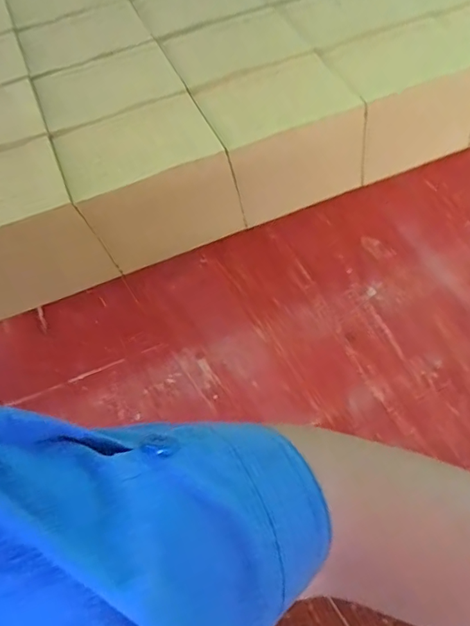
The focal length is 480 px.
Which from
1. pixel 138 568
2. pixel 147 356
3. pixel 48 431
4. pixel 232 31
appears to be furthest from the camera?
pixel 232 31

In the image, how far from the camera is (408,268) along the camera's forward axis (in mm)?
544

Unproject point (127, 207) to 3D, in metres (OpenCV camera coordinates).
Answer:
(-0.108, -0.106, 0.488)

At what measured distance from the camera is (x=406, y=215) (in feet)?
1.928

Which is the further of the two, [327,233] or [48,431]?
[327,233]

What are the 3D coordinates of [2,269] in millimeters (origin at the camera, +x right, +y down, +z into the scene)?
(-240, -45, 499)

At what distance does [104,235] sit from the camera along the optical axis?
1.678 ft

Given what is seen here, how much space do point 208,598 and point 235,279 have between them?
0.405 meters

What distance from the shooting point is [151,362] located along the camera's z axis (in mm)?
504

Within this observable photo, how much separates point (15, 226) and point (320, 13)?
1.640 ft

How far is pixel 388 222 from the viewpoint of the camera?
0.586 metres

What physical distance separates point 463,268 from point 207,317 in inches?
11.47

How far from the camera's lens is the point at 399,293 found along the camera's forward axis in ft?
1.729

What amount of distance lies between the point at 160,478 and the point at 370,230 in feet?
1.529

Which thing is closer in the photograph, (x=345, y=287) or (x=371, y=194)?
(x=345, y=287)

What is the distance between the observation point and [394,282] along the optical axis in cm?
53.5

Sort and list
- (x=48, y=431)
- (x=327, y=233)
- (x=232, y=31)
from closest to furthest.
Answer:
(x=48, y=431) → (x=327, y=233) → (x=232, y=31)

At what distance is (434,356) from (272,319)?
16.7cm

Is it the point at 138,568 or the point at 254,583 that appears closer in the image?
the point at 138,568

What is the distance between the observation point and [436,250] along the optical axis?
55.6 cm

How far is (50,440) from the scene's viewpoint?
0.582ft

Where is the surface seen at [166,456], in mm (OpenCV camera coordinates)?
(-27, 56, 190)

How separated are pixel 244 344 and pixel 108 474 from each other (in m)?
0.340
